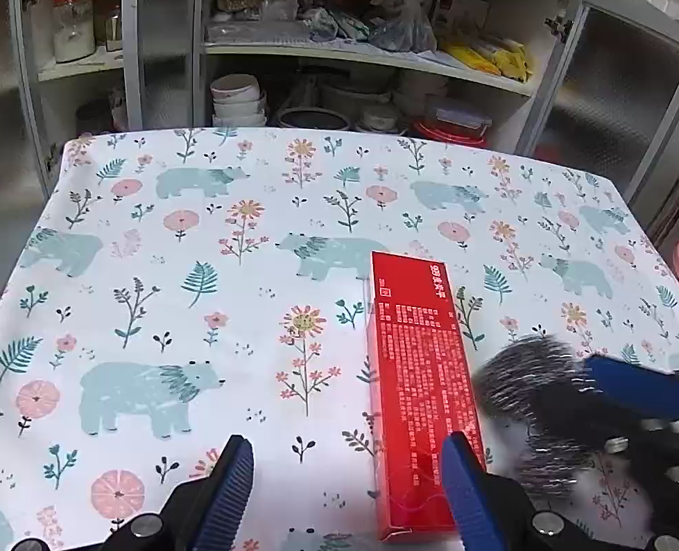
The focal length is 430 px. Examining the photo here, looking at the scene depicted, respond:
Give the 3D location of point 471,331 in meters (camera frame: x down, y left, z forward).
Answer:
(0.029, -0.072, 0.222)

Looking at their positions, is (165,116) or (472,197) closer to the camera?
(472,197)

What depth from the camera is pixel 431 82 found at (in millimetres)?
1167

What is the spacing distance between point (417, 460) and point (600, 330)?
0.181 m

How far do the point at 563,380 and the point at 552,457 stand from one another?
0.095 feet

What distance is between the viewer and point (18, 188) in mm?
708

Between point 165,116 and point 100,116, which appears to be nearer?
point 165,116

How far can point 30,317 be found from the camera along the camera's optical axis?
179mm

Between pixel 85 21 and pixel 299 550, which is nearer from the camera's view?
pixel 299 550

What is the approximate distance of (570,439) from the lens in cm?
12.7

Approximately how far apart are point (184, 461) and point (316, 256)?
13.5 centimetres

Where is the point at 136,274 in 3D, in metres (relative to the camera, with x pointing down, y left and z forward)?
(-0.003, 0.110, 0.214)

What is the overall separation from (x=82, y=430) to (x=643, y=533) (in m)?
0.265

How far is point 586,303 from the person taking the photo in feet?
0.851

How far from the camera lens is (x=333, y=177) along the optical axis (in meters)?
0.308

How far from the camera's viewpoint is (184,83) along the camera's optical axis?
73.2 centimetres

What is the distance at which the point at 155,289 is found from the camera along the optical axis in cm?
20.9
